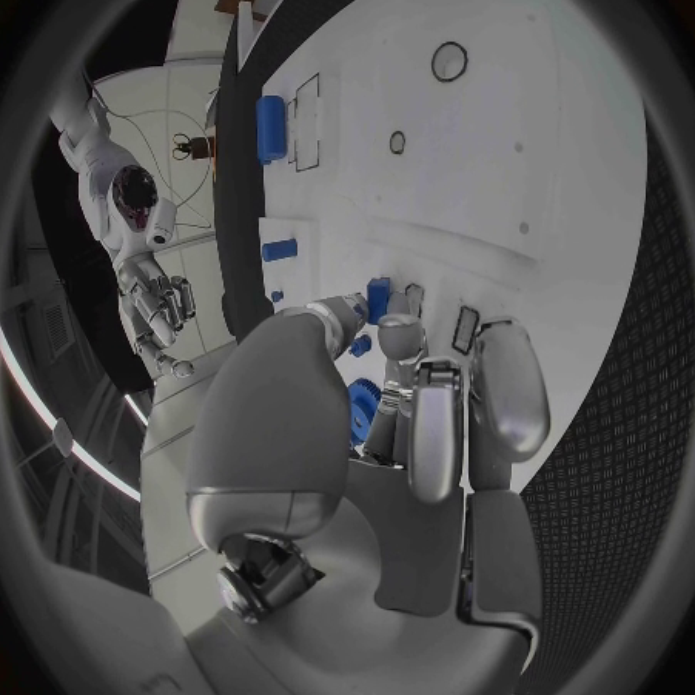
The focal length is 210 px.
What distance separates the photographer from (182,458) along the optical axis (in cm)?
122.3

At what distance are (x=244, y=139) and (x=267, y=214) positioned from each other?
0.654ft

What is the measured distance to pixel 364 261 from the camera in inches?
6.26

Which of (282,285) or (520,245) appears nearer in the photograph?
(520,245)

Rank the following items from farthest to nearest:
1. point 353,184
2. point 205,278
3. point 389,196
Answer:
point 205,278 → point 353,184 → point 389,196

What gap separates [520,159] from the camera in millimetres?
60

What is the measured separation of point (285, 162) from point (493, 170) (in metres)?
0.232

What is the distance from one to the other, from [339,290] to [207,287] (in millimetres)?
1770

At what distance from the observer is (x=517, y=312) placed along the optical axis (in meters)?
0.085

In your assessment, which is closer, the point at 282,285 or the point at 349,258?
the point at 349,258

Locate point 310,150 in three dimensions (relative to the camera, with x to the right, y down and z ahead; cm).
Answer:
(-3.3, -13.5, 14.7)

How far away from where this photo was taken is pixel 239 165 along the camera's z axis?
1.203 ft

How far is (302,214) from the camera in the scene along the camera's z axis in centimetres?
21.4

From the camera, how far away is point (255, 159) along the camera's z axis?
28.7cm

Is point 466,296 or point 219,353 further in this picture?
point 219,353

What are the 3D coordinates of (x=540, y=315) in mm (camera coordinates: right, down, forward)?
(98, -13, 78)

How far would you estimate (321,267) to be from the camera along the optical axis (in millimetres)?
212

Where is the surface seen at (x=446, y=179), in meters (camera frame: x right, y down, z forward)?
(0.053, -0.073, 0.091)

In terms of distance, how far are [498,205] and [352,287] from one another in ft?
0.421

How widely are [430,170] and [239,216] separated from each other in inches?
19.13

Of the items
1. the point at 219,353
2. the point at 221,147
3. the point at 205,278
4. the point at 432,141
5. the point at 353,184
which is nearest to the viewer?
the point at 432,141

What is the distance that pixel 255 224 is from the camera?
0.345 metres

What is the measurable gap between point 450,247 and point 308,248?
0.462ft
